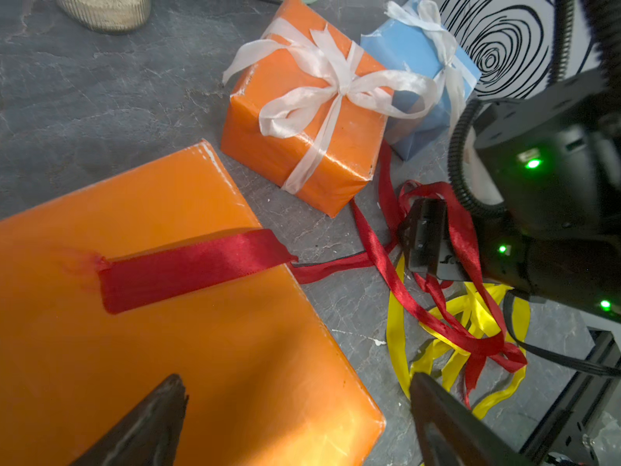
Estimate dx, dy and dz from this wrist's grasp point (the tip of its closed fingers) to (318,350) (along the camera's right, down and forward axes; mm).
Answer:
(9, 6, 40)

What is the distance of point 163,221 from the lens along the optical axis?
0.384ft

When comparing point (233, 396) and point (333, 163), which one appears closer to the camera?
point (233, 396)

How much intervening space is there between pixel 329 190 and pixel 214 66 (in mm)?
184

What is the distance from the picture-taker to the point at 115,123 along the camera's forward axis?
0.220 metres

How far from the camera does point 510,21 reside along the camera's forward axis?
1.636ft

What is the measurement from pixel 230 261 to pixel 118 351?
54 mm

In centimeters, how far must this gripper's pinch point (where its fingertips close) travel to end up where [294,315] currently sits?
4.1

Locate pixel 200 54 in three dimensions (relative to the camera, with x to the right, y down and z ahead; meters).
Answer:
(-0.119, -0.179, 0.275)

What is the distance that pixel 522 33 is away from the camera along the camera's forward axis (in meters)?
0.488

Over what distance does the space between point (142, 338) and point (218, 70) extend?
0.901 feet

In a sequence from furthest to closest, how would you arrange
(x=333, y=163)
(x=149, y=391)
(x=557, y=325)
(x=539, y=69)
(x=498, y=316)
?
(x=539, y=69) > (x=557, y=325) > (x=498, y=316) > (x=333, y=163) > (x=149, y=391)

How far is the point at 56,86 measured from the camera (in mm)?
206

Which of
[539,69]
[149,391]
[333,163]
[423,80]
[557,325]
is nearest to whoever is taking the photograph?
[149,391]

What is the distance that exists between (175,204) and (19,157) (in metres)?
0.171

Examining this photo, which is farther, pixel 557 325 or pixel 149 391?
pixel 557 325

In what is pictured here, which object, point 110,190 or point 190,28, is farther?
point 190,28

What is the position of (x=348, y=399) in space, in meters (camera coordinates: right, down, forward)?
(0.019, 0.080, 0.134)

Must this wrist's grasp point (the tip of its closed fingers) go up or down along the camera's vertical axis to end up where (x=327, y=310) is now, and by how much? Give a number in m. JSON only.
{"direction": "down", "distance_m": 0.022}

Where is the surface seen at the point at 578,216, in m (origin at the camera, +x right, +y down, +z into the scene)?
(0.127, -0.007, 0.131)

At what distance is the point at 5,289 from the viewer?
0.287ft

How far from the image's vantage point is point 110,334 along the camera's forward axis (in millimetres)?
97

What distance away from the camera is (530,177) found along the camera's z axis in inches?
5.20

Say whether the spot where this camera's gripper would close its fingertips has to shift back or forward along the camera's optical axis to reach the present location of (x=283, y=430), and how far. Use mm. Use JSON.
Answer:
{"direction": "forward", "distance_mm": 23}

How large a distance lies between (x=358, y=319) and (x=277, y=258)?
171 mm

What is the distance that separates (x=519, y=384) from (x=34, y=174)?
56.1 centimetres

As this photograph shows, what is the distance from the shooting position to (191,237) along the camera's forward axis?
12.1 centimetres
